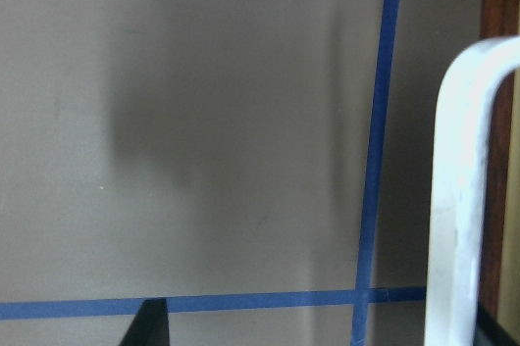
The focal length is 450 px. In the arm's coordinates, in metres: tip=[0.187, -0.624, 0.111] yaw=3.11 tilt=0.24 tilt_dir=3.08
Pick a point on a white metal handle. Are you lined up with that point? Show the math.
White metal handle: at (461, 200)
Spot straight below the gripper: (244, 217)
Error right in the picture ≈ 0.040 m
Error up in the picture ≈ 0.043 m
Picture right, in the arm's axes = (cos(yaw), sin(yaw)) = (cos(3.11), sin(3.11)) = (-1.000, 0.032)
Picture up, in the arm's axes = (-sin(yaw), cos(yaw)) = (-0.032, -1.000)
Move = error right × picture right + error up × picture up = 0.040 × (-1.000, 0.032) + 0.043 × (-0.032, -1.000) = (-0.041, -0.042) m
Target = tip + move = (0.187, -0.624) + (-0.041, -0.042) = (0.146, -0.666) m
Distance to move = √((-0.041)² + (-0.042)²) = 0.059 m
Lined up (within 0.02 m)? 0.059 ≥ 0.02, so no
